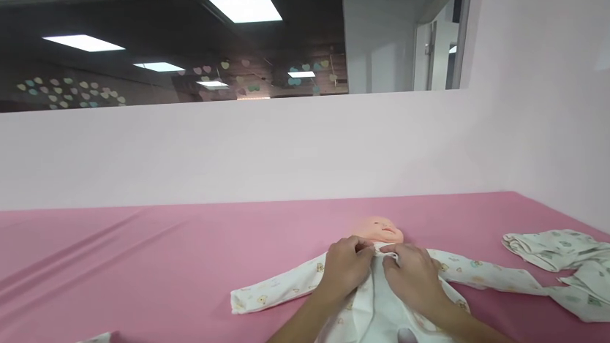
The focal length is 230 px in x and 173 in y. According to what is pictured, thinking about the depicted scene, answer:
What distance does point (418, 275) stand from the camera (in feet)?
0.847

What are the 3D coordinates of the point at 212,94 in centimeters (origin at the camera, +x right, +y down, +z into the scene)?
(-81.3, -93.1, 241.4)

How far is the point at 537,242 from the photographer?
1.369 ft

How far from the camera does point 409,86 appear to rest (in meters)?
1.907

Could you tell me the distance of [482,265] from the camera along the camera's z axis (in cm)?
35.3

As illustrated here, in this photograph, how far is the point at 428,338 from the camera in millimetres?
231

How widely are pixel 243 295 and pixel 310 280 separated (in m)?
0.130

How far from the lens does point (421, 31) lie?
5.513 feet

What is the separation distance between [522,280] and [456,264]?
129 mm

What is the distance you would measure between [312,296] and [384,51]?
87.70 inches

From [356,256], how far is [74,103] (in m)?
3.829

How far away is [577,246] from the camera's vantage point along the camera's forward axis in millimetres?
380

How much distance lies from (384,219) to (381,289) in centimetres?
21.1

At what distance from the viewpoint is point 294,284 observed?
0.387 m

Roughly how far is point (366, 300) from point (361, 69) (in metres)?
2.189

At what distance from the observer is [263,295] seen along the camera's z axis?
0.386m

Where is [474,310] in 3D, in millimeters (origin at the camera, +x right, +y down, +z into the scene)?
(268, 294, 310)

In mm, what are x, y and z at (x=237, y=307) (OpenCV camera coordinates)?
(-107, 296, 381)
